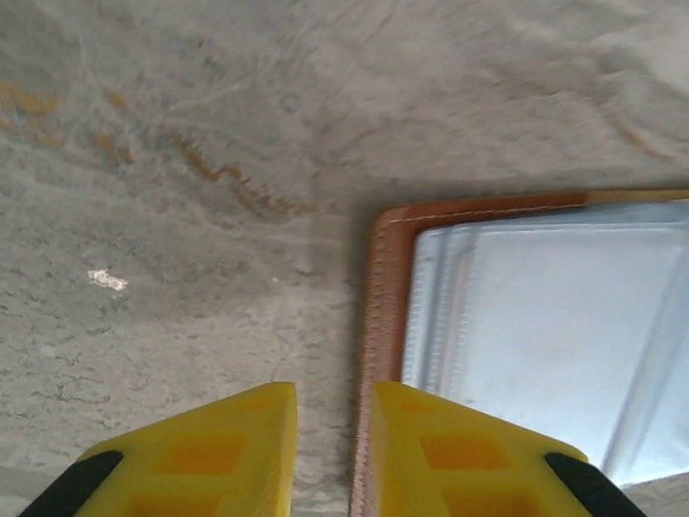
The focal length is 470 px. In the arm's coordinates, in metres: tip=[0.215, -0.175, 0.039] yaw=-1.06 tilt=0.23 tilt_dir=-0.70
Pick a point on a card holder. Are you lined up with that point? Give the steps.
Card holder: at (540, 316)
Where the gripper would land: (308, 331)
Offset right in the picture: about 0.059 m
Offset up in the picture: about 0.003 m
Picture right, in the arm's axes = (cos(yaw), sin(yaw)) = (cos(-1.06), sin(-1.06)) = (0.489, -0.872)
Picture up, in the arm's axes = (-sin(yaw), cos(yaw)) = (0.872, 0.489)
Move = offset right * picture right + offset up * picture up = 0.059 * (0.489, -0.872) + 0.003 * (0.872, 0.489) = (0.031, -0.050) m
Target = tip + move = (0.215, -0.175) + (0.031, -0.050) = (0.246, -0.225) m
Distance to move = sqrt(0.031^2 + (-0.050)^2) = 0.059 m
Lined up (within 0.02 m)? 0.059 >= 0.02, so no
